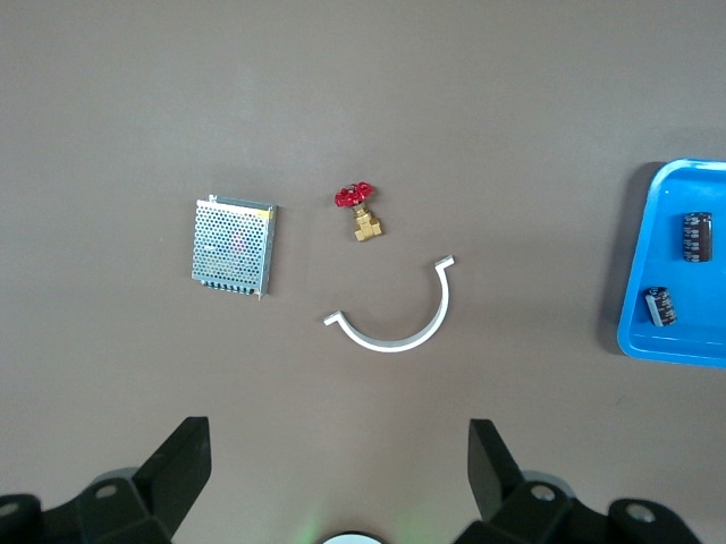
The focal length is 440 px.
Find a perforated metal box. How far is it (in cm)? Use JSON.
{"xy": [233, 229], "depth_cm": 59.1}
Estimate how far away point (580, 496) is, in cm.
67.2
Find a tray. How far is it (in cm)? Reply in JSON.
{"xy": [689, 186], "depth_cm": 56.7}
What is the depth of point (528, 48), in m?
0.549
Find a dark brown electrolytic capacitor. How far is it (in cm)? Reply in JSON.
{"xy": [697, 223], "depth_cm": 55.6}
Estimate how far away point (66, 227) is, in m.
0.643
